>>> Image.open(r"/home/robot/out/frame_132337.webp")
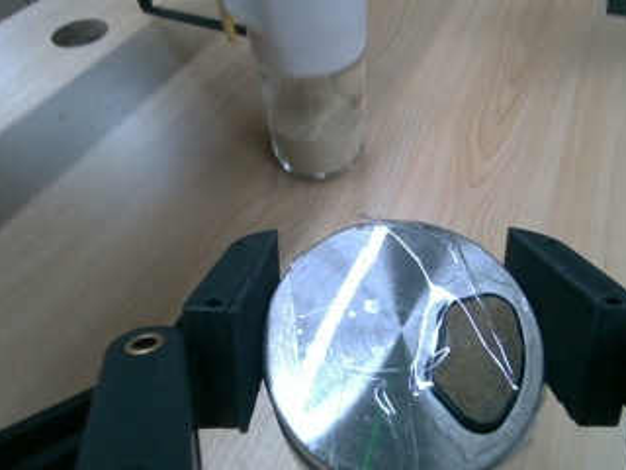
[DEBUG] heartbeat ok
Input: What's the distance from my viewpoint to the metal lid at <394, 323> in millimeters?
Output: 79 millimeters
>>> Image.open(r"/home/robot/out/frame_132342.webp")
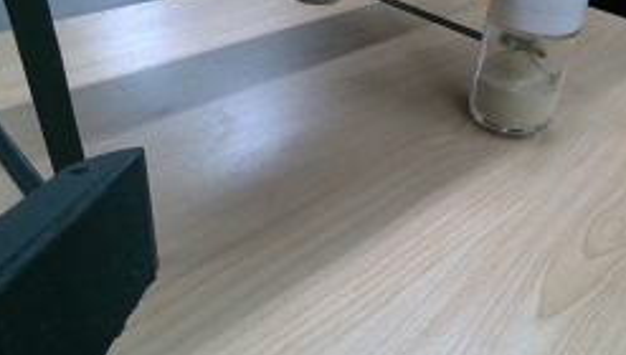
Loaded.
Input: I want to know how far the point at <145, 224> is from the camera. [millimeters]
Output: 93 millimeters
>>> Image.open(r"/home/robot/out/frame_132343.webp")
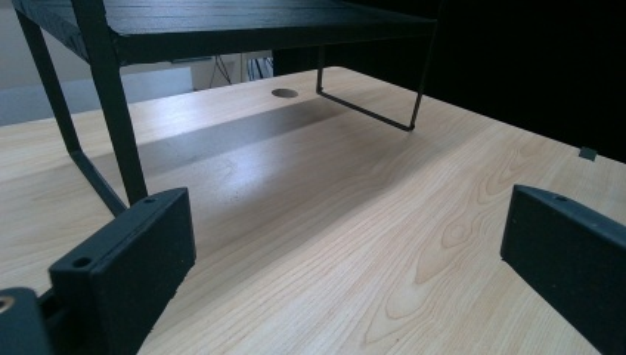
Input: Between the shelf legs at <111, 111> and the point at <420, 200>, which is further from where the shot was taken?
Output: The point at <420, 200>
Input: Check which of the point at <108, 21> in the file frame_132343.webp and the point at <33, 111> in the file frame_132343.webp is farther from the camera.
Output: The point at <33, 111> in the file frame_132343.webp
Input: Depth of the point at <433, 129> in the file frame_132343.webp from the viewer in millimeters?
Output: 668 millimeters
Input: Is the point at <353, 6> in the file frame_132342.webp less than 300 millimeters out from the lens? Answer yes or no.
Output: No
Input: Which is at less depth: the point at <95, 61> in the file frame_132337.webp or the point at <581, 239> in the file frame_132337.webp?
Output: The point at <581, 239> in the file frame_132337.webp
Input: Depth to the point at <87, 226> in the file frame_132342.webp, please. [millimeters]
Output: 75 millimeters
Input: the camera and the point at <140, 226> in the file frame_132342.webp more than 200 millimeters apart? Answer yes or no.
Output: No
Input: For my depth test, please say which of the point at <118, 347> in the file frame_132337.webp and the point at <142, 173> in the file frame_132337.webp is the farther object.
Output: The point at <142, 173> in the file frame_132337.webp
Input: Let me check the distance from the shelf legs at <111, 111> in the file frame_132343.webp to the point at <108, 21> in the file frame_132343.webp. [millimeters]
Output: 71 millimeters
